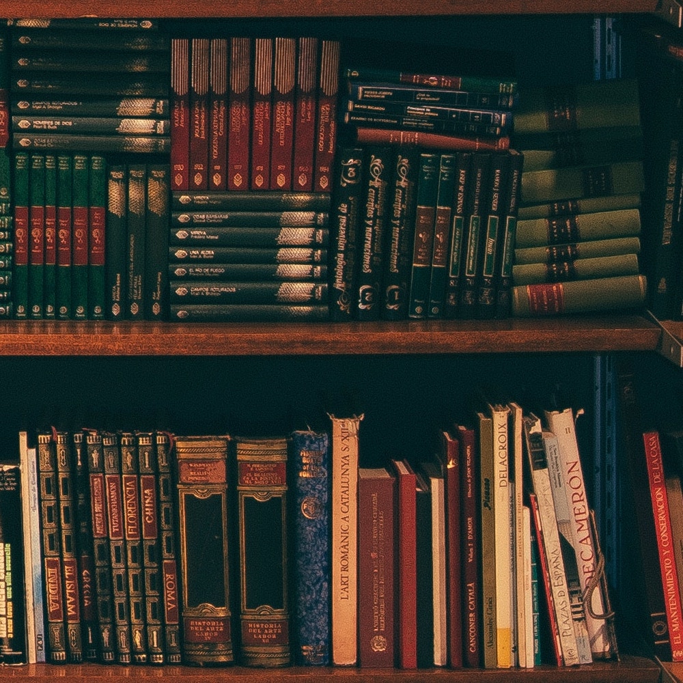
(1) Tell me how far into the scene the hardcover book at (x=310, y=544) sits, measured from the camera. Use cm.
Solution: I'd say 195.5 centimeters.
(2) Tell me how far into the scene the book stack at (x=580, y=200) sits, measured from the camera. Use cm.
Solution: It's about 197.1 centimeters away.
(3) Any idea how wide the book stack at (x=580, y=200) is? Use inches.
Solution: Maybe 5.7 inches.
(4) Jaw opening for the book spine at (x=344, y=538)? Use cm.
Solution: Probably around 3.0 centimeters.
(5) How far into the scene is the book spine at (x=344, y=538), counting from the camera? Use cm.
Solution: It's about 195.4 centimeters away.
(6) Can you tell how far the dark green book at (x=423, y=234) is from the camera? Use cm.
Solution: Estimated at 194.3 centimeters.
